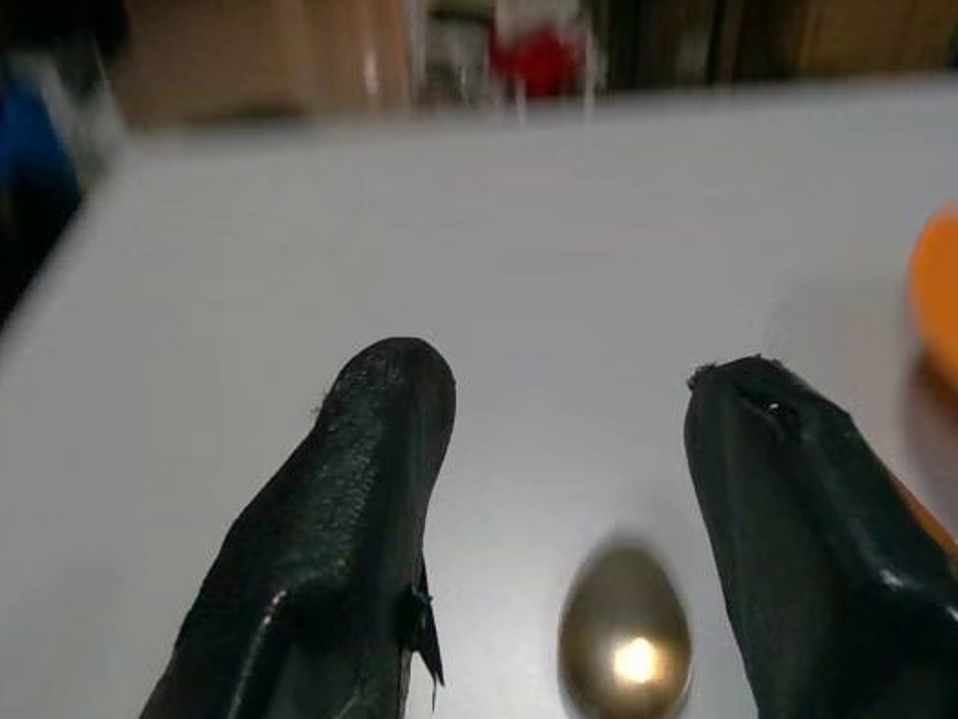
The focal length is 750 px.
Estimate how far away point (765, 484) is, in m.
0.077
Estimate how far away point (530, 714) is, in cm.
23.3
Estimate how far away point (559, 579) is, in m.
0.269
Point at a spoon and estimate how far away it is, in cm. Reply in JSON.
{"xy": [626, 643], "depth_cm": 24.6}
